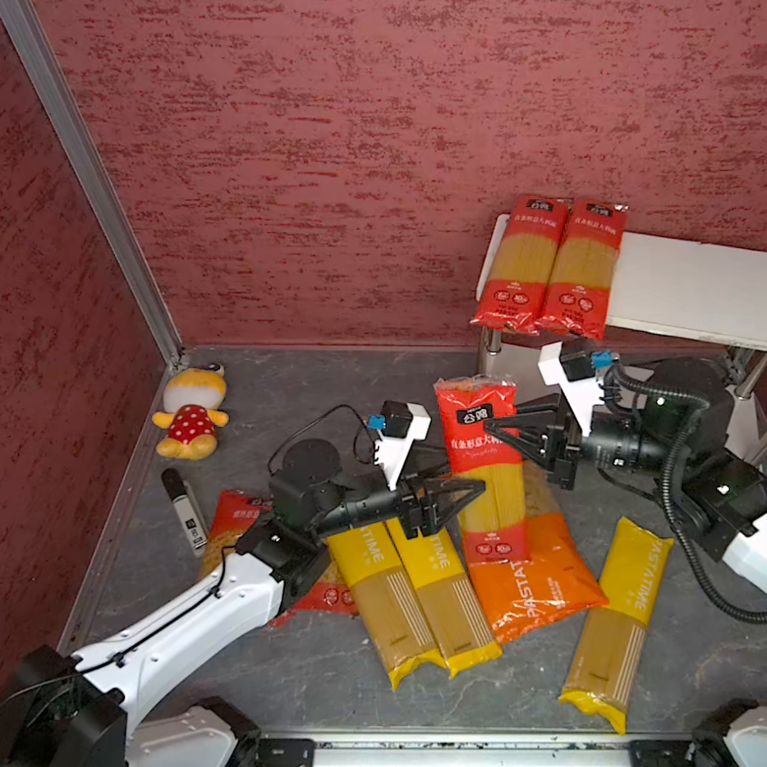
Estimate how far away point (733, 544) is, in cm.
50.8
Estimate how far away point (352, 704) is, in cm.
80.9
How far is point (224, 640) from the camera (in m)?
0.533
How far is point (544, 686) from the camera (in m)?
0.825
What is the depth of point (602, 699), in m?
0.790
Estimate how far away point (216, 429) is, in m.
1.063
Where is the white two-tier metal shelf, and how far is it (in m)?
(741, 302), 1.327 m
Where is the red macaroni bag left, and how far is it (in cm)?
(325, 590), 87.2 cm
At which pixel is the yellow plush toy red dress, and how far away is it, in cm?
(192, 415), 104.4 cm
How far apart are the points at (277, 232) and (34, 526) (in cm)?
59.4
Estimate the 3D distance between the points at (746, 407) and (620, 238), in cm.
42.5
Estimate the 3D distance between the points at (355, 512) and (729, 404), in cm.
38.1
